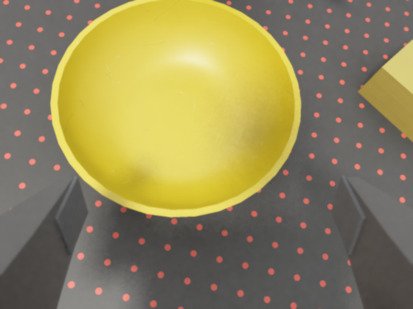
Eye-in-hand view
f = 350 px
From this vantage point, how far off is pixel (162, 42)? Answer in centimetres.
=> 19.9 cm
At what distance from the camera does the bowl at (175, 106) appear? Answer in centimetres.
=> 19.6 cm
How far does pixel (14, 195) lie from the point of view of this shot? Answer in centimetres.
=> 17.7 cm
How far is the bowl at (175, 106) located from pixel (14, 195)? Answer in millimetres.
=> 96 mm
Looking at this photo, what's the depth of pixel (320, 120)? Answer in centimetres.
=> 20.6 cm
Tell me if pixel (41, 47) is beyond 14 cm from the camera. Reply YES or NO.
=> YES
